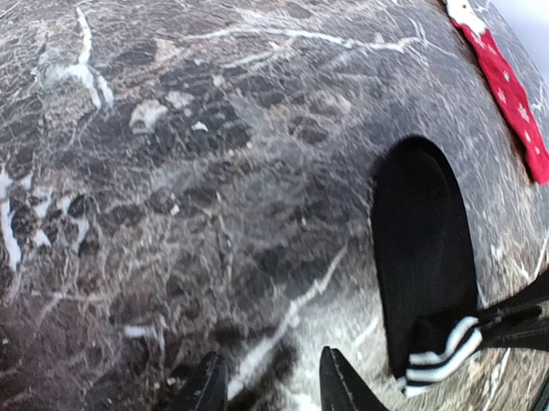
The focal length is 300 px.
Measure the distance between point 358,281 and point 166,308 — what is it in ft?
0.26

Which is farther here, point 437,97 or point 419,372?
point 437,97

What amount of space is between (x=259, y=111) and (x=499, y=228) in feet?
0.60

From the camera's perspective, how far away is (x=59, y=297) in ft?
0.27

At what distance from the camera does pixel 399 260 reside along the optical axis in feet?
0.42

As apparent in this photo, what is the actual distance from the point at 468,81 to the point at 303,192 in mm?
202

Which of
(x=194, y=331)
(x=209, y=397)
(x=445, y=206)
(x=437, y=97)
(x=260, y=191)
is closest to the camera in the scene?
(x=209, y=397)

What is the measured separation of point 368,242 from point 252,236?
0.176ft

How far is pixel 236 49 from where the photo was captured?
129 mm

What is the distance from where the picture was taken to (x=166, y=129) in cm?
10.9

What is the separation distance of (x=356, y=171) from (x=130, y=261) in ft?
0.34

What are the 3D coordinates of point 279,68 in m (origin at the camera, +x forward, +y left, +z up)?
(0.135, -0.003, 0.067)

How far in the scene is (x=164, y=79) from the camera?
11.4 cm

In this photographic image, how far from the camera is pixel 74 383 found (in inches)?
2.99

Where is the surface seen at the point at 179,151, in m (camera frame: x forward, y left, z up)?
(0.109, 0.037, 0.021)

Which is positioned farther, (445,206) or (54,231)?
(445,206)

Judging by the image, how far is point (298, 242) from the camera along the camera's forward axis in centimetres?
11.7

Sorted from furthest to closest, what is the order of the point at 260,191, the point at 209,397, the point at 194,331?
the point at 260,191 > the point at 194,331 > the point at 209,397

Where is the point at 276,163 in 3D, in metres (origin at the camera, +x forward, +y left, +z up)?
(0.122, -0.001, 0.017)

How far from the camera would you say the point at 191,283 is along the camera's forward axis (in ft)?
0.33

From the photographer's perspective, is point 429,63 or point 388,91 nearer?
point 388,91

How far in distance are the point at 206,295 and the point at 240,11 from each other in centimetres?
14.2

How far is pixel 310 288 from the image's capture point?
114 millimetres
